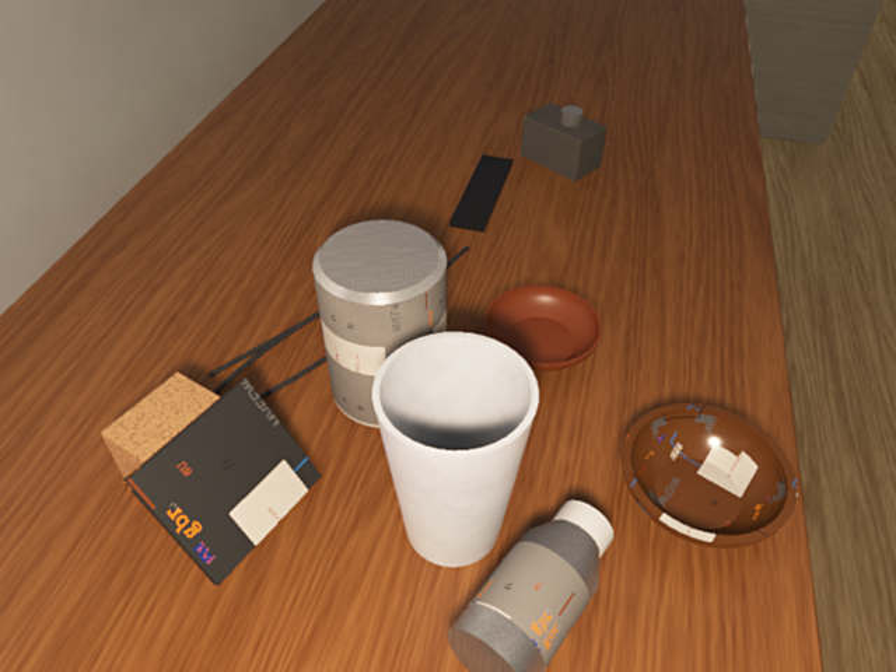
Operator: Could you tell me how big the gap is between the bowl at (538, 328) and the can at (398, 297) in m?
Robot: 0.033 meters
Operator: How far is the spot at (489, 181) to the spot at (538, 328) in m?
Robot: 0.194 meters
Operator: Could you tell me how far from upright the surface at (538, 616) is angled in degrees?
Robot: 62 deg
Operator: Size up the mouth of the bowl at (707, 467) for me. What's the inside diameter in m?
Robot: 0.084 meters
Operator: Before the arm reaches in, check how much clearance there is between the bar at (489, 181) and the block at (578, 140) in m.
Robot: 0.017 meters
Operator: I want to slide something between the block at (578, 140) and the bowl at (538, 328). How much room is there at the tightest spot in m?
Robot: 0.177 meters
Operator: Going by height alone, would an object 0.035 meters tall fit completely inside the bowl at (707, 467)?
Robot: No
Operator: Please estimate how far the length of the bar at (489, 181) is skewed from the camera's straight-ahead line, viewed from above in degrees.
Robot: 16 deg
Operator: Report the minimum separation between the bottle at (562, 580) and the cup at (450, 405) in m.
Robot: 0.013 meters
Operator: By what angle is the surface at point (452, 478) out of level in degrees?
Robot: 84 deg
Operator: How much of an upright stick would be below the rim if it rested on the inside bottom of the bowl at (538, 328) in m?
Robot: 0.016 meters
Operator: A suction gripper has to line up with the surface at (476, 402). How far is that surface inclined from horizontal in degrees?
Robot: 84 deg
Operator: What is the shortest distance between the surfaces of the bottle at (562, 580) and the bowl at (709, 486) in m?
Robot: 0.025 meters
